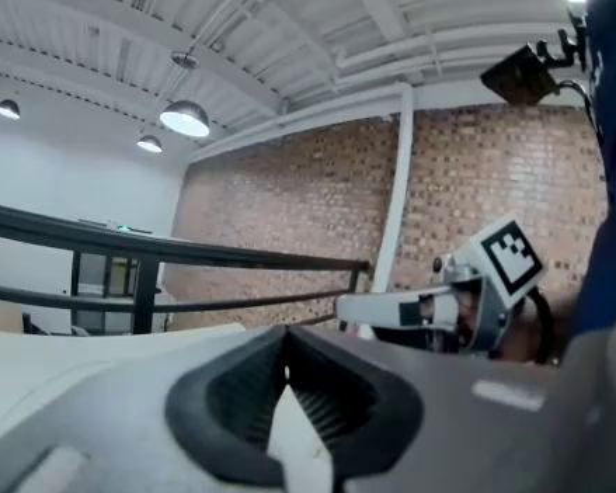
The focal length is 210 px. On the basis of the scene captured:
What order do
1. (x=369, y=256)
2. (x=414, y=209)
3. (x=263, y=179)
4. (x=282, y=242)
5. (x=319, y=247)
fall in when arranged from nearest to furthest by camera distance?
1. (x=414, y=209)
2. (x=369, y=256)
3. (x=319, y=247)
4. (x=282, y=242)
5. (x=263, y=179)

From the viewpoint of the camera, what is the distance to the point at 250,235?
270.1cm

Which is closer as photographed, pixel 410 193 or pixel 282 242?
pixel 410 193

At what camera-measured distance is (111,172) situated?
3144mm

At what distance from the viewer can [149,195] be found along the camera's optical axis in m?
3.912

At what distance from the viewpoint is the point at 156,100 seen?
2561 mm

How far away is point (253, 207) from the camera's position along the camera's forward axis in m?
2.739

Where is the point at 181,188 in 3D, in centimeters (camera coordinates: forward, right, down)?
(450.0, -310.7, -139.4)

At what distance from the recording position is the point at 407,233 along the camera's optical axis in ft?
5.127

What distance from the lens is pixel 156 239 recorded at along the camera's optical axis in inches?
21.22

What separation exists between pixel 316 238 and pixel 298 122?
148.4 centimetres

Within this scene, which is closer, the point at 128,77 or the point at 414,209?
the point at 414,209

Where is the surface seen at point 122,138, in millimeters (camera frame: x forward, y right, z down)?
(3144, -3971, -2293)

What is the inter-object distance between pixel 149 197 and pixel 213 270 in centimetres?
274.6

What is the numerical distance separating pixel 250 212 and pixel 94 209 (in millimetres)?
3635

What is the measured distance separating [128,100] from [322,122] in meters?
3.257

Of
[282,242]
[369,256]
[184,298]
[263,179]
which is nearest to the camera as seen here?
[369,256]

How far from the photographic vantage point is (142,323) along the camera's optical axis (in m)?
0.531

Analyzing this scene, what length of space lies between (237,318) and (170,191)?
368.6cm

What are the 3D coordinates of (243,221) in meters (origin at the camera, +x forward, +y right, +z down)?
(2.831, -0.897, -0.347)

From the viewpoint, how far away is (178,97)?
262.0 centimetres

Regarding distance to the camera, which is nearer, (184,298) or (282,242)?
(282,242)

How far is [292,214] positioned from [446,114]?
68.43 inches
